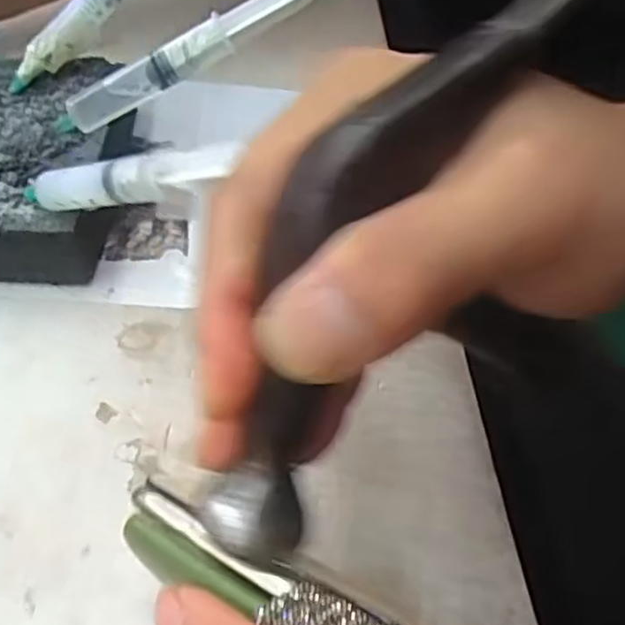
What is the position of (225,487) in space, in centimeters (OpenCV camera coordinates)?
(-2.1, 4.2, 16.6)

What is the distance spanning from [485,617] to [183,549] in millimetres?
124

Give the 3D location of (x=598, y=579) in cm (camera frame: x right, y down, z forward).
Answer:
(19.7, 18.4, 47.1)

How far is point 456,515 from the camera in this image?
0.262 meters

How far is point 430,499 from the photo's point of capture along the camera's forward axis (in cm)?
26.6

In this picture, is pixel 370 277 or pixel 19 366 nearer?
pixel 370 277

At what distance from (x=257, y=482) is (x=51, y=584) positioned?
0.118 m

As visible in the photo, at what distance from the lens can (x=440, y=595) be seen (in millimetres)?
242

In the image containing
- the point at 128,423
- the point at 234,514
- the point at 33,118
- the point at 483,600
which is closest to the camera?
the point at 234,514

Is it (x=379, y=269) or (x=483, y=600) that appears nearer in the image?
(x=379, y=269)

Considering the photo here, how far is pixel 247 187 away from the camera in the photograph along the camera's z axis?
0.515 ft

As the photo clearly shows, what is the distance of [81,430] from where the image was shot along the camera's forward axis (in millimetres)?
273

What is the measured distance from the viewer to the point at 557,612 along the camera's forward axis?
18.52 inches

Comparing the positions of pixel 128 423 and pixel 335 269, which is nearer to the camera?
pixel 335 269

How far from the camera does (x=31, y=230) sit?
0.959 ft

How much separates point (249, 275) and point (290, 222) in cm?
1.5

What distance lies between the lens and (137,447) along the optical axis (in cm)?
27.0

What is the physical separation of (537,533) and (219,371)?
0.409 meters

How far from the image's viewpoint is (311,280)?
0.439ft

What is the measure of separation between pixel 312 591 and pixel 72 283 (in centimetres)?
20.6

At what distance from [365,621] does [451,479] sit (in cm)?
12.4

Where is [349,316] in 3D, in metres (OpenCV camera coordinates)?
(0.007, 0.001, 0.129)

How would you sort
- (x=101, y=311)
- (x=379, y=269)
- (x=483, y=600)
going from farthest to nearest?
(x=101, y=311) > (x=483, y=600) > (x=379, y=269)
